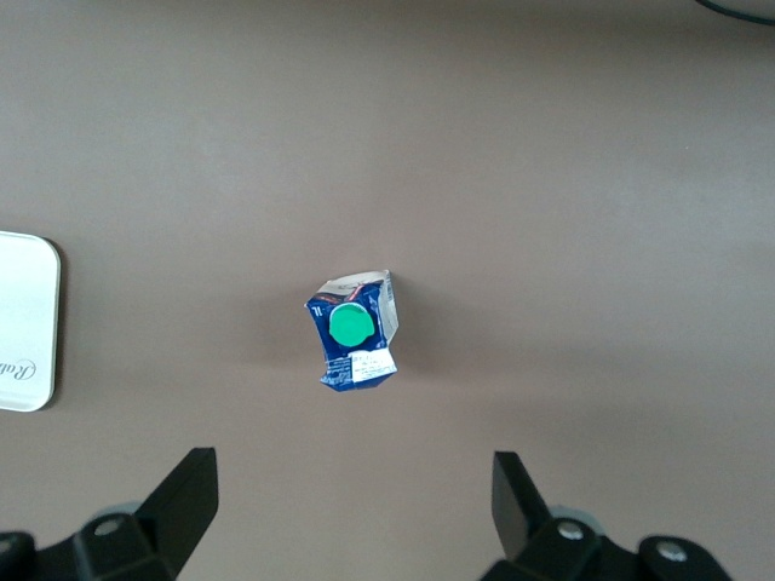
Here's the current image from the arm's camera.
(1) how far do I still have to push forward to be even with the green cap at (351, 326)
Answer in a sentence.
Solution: Along where the gripper points, the separation between its tips and the green cap at (351, 326) is 0.207 m.
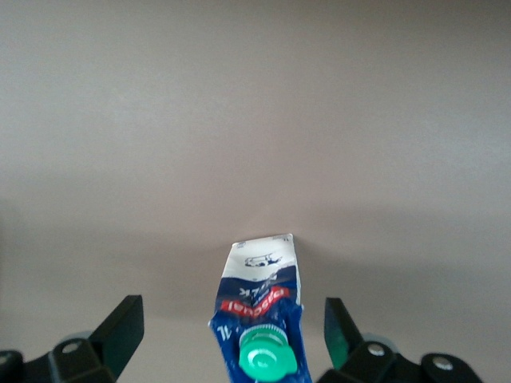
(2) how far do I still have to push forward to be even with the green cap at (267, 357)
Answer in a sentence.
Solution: Along where the gripper points, the separation between its tips and the green cap at (267, 357) is 0.017 m.
